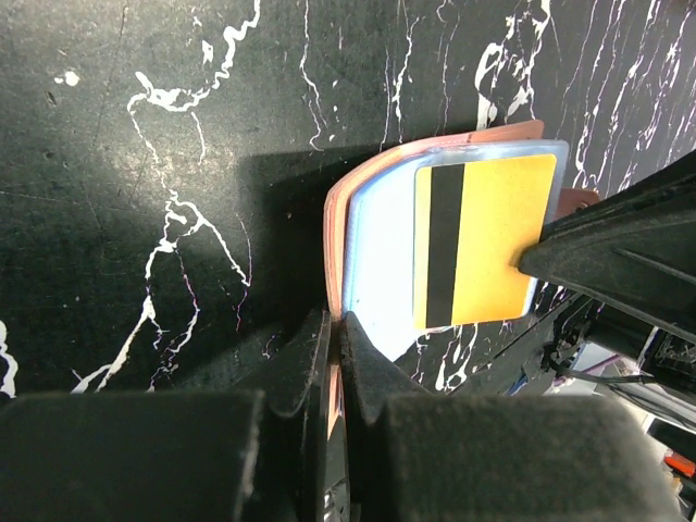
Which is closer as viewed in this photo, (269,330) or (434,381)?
(269,330)

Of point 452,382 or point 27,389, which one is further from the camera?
point 452,382

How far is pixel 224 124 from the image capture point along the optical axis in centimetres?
11.5

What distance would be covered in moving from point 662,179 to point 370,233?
0.400 ft

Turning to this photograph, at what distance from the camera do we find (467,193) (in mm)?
163

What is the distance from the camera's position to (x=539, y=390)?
467mm

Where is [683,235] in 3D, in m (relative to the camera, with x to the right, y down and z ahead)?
(0.128, -0.011, 0.157)

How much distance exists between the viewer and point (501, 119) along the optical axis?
21.0 cm

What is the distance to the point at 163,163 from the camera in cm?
10.8

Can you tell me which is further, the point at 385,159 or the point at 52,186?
the point at 385,159

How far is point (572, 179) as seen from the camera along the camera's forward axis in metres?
0.306

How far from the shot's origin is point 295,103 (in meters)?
0.128

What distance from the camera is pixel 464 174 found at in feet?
0.519

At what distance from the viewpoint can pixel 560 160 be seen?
0.162 metres

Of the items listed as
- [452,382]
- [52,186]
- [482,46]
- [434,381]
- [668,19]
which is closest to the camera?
[52,186]

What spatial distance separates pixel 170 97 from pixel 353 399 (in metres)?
0.083

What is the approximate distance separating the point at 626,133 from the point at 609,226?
24.6 centimetres

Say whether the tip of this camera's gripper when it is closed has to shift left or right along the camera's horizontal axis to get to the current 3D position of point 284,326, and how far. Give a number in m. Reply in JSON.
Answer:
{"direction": "left", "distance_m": 0.019}

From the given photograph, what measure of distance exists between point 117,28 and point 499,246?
0.499ft

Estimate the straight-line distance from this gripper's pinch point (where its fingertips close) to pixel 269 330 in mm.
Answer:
25

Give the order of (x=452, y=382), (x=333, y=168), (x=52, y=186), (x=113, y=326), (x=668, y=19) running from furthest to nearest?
(x=668, y=19) > (x=452, y=382) > (x=333, y=168) > (x=113, y=326) > (x=52, y=186)

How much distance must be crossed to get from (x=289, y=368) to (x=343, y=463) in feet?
0.533

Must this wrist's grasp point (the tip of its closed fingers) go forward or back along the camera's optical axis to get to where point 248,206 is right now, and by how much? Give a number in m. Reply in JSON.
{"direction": "back", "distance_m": 0.019}

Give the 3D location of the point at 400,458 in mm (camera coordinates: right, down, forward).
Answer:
(4, 14, 31)

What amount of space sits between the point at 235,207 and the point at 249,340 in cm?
5.0

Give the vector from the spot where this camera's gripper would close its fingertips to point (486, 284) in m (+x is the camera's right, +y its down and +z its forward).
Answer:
(0.067, -0.010, 0.041)

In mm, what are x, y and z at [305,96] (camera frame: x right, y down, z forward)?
(-11, -51, 129)
